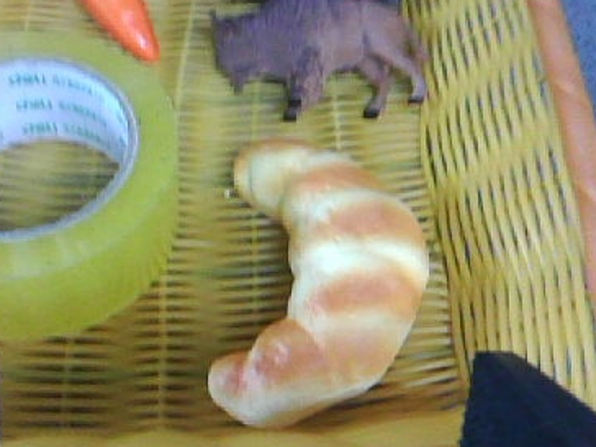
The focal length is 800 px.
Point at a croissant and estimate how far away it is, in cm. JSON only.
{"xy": [357, 243], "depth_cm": 27.1}
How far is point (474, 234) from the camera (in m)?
0.298
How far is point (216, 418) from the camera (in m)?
0.279
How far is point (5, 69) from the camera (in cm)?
30.7
